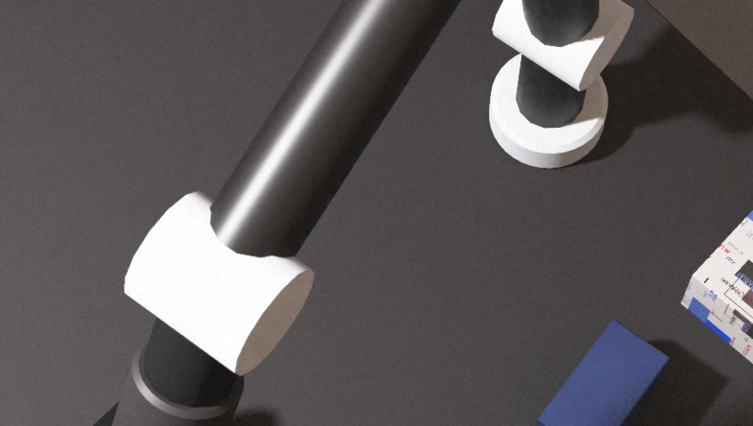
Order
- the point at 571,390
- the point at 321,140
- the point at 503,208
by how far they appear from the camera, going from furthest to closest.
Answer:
the point at 503,208, the point at 571,390, the point at 321,140

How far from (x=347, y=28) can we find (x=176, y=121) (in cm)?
52.3

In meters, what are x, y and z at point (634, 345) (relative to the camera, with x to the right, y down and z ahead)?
(0.175, 0.090, 1.329)

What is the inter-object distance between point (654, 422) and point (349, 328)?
0.225m

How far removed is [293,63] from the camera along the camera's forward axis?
147.3 centimetres

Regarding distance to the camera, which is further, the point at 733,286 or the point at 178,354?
the point at 733,286

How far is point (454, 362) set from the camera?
4.546 feet

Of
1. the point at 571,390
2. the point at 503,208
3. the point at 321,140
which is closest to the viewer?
the point at 321,140

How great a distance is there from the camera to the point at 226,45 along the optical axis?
147.9 centimetres

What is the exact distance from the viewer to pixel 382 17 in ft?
3.103

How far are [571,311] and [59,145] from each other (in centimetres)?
39.5

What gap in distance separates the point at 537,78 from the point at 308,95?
0.420 meters

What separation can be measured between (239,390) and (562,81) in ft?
1.344

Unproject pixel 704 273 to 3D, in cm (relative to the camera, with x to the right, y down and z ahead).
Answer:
(22.5, 4.2, 134.4)

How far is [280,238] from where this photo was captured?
3.155 feet

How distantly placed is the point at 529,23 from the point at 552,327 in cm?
24.1

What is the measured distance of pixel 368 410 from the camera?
1.373 m

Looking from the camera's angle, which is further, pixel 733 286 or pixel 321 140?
pixel 733 286

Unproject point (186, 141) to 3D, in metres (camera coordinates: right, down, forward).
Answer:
(-0.141, -0.053, 1.450)

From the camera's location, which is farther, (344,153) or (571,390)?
(571,390)

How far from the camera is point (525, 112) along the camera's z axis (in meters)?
1.410

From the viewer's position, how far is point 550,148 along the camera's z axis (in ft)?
4.625

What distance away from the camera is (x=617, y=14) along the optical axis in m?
1.281
